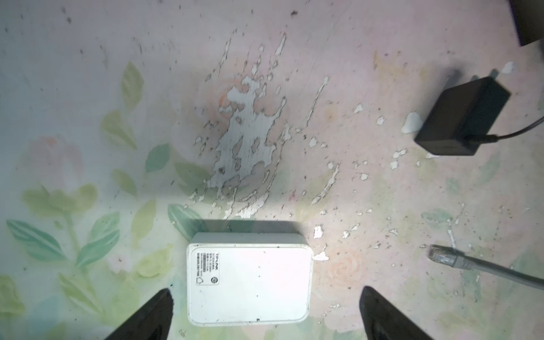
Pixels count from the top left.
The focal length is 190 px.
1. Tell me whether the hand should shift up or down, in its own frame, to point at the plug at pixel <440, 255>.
down
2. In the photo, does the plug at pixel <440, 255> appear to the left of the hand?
No.
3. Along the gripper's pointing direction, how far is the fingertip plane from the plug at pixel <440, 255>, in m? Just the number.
0.077
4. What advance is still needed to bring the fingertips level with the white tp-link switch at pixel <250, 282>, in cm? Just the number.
4.8
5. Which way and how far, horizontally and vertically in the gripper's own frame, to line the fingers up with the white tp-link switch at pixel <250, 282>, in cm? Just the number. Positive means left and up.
(1.1, -5.2)
